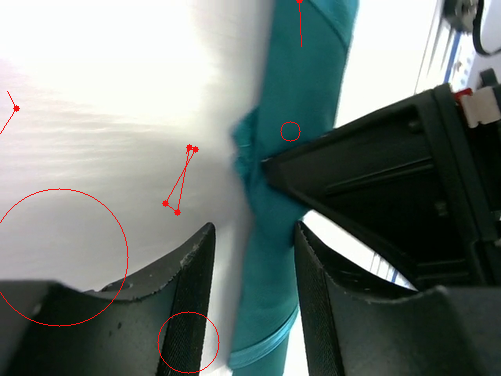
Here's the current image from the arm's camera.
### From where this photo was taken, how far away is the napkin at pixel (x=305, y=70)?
Approximately 140 millimeters.

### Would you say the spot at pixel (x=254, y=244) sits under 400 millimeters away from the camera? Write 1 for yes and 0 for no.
1

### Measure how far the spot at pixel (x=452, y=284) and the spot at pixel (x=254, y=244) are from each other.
Approximately 93 millimeters.

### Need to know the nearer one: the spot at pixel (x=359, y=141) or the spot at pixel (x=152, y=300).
The spot at pixel (x=152, y=300).

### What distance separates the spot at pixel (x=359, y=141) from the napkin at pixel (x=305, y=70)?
Approximately 47 millimeters.

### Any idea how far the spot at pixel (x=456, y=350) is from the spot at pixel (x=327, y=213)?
Approximately 98 millimeters.

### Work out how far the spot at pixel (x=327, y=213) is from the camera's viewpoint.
Approximately 130 millimeters.

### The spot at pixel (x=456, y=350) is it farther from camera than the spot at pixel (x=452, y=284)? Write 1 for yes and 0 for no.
0

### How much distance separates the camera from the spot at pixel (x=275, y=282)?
Approximately 170 millimeters.

